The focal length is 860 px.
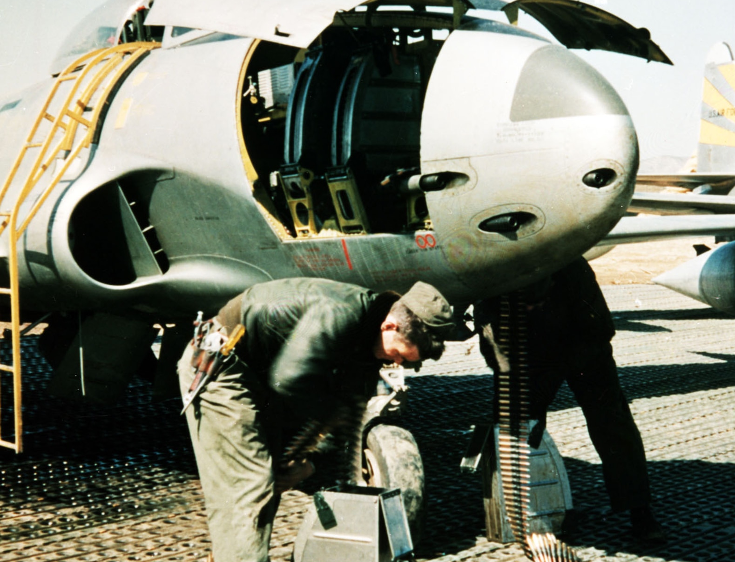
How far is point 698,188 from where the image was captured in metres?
18.8

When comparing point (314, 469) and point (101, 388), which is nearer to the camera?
point (314, 469)

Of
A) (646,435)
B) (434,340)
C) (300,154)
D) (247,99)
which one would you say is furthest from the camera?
(646,435)

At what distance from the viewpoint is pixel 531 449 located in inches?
193

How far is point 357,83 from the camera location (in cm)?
525

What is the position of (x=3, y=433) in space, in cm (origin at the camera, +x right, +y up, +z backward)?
(-311, -131, -748)

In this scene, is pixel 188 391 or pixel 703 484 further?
pixel 703 484

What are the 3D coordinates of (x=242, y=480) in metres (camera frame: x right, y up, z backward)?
(-0.52, -0.84, -3.65)

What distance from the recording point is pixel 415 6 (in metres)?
5.04

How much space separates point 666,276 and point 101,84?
8183 millimetres

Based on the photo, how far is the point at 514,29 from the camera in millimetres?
4796

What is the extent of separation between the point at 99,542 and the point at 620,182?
3.45 meters

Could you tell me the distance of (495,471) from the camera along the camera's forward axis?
16.2ft

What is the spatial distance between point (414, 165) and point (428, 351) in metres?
2.19

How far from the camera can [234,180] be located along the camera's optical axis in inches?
203

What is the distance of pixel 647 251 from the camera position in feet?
105

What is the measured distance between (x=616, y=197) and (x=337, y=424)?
177cm

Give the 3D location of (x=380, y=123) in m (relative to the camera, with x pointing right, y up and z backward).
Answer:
(0.08, 0.98, -5.35)

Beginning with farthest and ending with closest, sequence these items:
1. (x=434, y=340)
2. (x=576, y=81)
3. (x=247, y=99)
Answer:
(x=247, y=99) > (x=576, y=81) > (x=434, y=340)

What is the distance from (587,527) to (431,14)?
322 centimetres

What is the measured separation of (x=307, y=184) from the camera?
519 cm

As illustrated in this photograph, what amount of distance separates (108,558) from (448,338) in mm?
2273

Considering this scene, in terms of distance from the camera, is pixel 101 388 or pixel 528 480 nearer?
pixel 528 480
